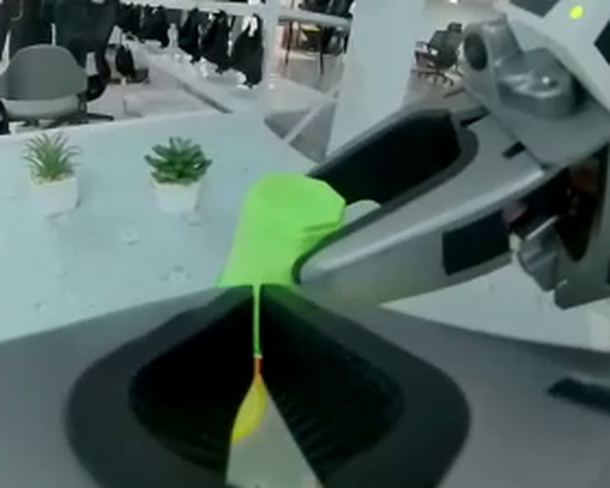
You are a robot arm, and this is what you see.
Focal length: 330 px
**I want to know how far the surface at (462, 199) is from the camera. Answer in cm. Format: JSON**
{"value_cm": 11}

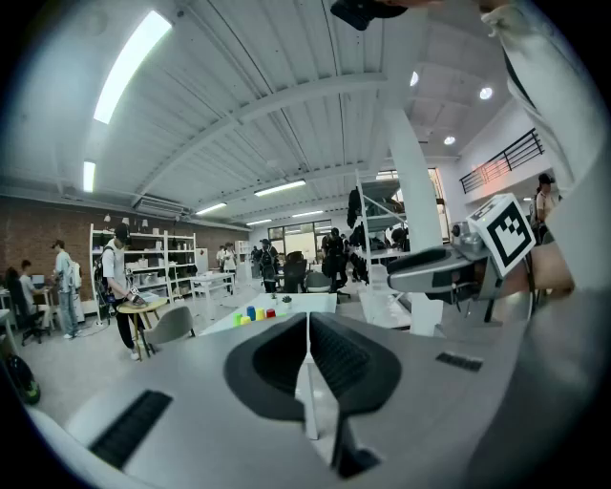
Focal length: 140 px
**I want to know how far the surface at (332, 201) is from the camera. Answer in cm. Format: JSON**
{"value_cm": 431}

